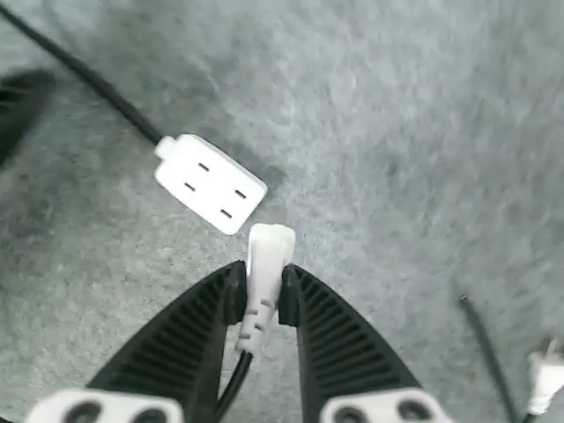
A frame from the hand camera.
The z-distance from the camera to the white held plug @ 269,247 is one hundred nineteen millimetres.
The z-distance from the camera to point 432,182 is two hundred sixteen millimetres.
The z-distance from the camera to point 275,196 is two hundred fifteen millimetres.
The z-distance from the camera to point 22,329 is two hundred thirty millimetres.
